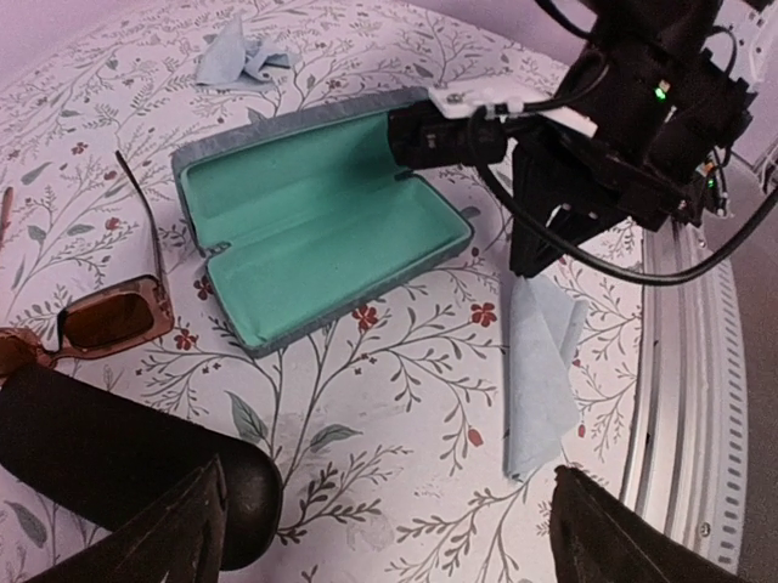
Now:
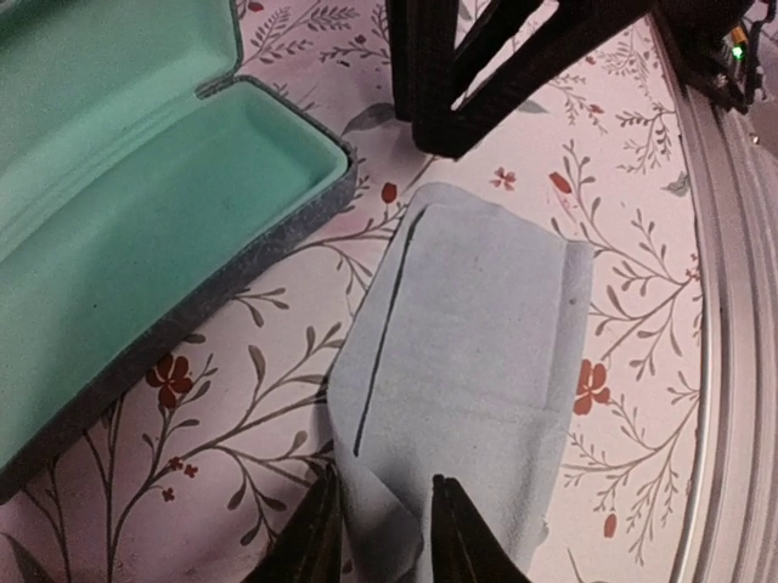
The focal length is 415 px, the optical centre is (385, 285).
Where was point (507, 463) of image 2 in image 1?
[526, 380]
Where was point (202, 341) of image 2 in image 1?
[384, 302]
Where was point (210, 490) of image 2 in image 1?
[382, 371]
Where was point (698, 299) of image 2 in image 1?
[638, 329]
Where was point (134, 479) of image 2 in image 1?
[338, 362]
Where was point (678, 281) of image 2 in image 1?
[626, 317]
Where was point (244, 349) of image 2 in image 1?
[405, 308]
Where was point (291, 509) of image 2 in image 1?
[424, 384]
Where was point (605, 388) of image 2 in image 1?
[578, 359]
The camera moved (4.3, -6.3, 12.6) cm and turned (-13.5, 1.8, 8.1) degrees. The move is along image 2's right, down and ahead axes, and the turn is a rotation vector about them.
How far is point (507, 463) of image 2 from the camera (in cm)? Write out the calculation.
Match in image 1: (526, 380)
Lens distortion: too large to triangulate
Depth ≈ 11.1 cm
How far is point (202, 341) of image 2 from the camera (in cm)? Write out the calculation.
Match in image 1: (384, 302)
Lens distortion: too large to triangulate
Depth ≈ 11.3 cm
